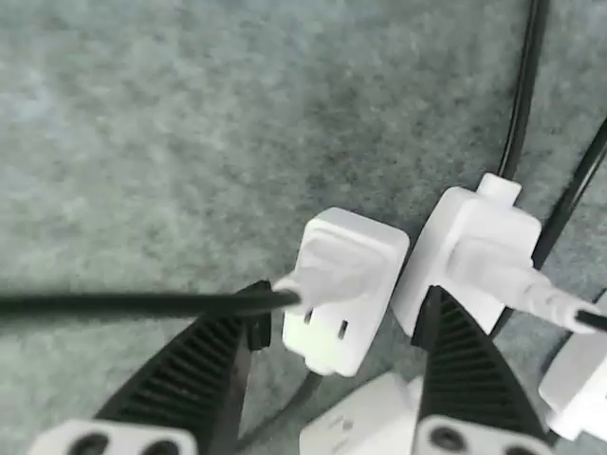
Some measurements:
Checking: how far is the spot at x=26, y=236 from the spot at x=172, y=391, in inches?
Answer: 4.0 inches
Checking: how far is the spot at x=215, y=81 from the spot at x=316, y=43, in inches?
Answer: 1.3 inches
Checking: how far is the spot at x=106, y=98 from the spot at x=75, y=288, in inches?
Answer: 2.8 inches
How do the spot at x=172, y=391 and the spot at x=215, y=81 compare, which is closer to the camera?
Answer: the spot at x=172, y=391
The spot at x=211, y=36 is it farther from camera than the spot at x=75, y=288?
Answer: no
